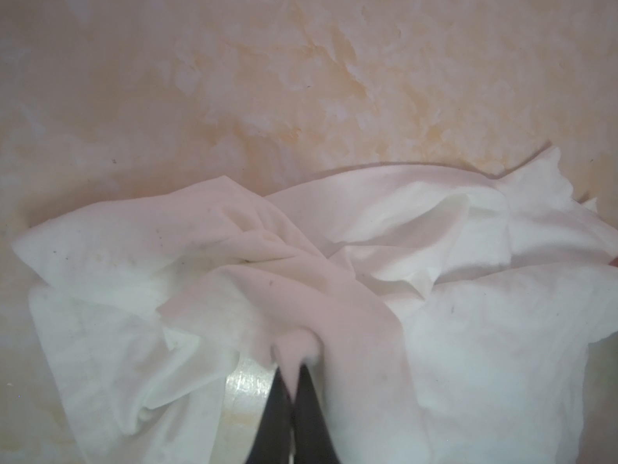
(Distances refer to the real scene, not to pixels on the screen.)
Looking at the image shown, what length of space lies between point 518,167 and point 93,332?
0.364 metres

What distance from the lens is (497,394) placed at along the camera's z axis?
25.9cm

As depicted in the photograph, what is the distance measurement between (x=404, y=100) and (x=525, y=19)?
144 millimetres

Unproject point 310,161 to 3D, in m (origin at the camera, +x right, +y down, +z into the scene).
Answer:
(0.000, -0.048, 0.193)

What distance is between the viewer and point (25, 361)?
0.146m

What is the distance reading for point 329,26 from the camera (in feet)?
0.621

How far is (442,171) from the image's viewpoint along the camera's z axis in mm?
227

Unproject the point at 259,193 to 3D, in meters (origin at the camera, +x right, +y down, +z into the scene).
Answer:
(-0.035, -0.025, 0.183)

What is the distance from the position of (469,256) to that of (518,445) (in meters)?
0.198

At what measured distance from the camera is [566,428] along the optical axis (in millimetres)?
303

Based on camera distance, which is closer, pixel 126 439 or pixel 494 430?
pixel 126 439

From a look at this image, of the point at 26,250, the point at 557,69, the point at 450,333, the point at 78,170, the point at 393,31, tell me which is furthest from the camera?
the point at 557,69

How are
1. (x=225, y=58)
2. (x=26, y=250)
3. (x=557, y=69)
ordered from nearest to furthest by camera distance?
(x=26, y=250)
(x=225, y=58)
(x=557, y=69)

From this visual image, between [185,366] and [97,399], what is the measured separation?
0.180 feet

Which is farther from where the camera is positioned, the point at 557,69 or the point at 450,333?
the point at 557,69

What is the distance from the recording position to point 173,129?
0.162 m

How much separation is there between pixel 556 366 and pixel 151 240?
0.375 meters

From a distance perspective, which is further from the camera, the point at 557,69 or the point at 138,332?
the point at 557,69

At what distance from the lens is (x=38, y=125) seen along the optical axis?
5.48 inches

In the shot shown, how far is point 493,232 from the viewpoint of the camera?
24.4 cm

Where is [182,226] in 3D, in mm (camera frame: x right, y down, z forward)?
(-71, -3, 142)

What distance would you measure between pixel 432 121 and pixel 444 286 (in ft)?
0.420

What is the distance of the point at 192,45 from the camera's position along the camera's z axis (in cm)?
16.2
